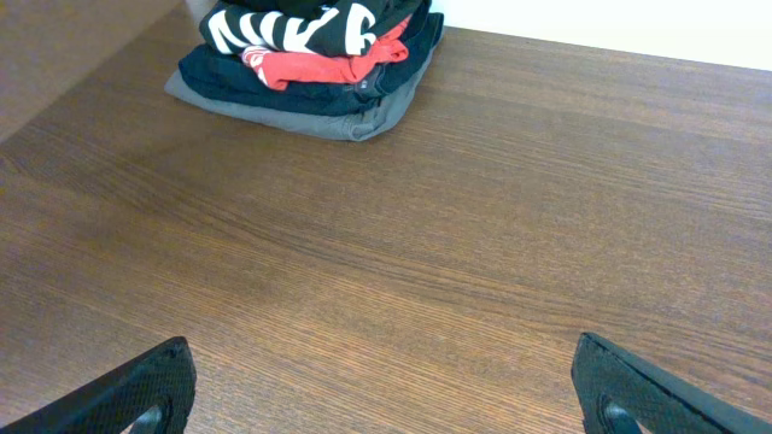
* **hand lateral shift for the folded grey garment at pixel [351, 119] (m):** left: 0.039
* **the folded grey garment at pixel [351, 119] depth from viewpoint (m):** 0.417
